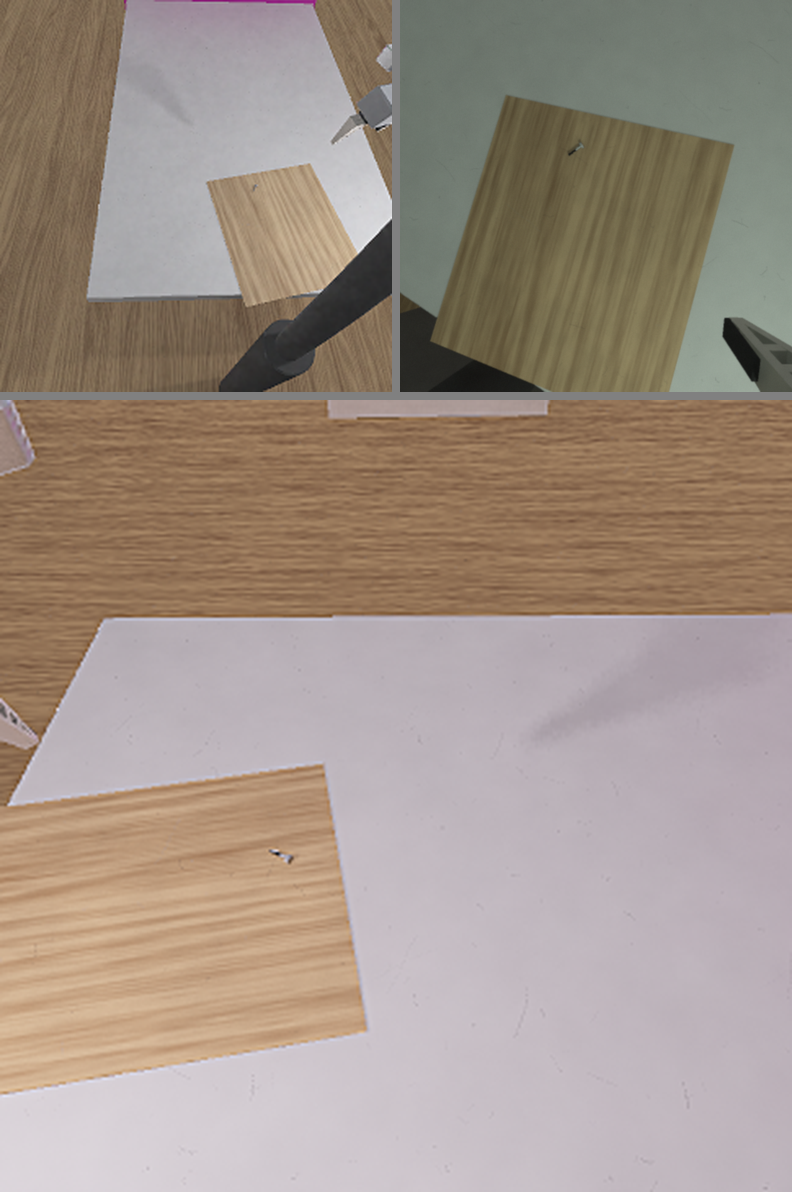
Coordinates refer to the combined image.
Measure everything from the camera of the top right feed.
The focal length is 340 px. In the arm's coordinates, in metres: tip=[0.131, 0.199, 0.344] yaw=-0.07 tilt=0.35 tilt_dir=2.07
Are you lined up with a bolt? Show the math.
Bolt: at (576, 149)
Where the gripper would land: (626, 260)
Offset right in the image ≈ -0.053 m
Offset up in the image ≈ 0.117 m
Image right, in the arm's axes = (cos(yaw), sin(yaw)) = (cos(-0.07), sin(-0.07)) = (0.998, -0.070)
Image up, in the arm's axes = (-sin(yaw), cos(yaw)) = (0.070, 0.998)
Move = offset right × image right + offset up × image up = -0.053 × (0.998, -0.070) + 0.117 × (0.070, 0.998) = (-0.045, 0.120) m
New position = tip + move = (0.131, 0.199) + (-0.045, 0.120) = (0.086, 0.319) m
Length of the move = √((-0.045)² + 0.120²) = 0.128 m
Lined up (within 0.02 m)? 0.128 ≥ 0.02, so no
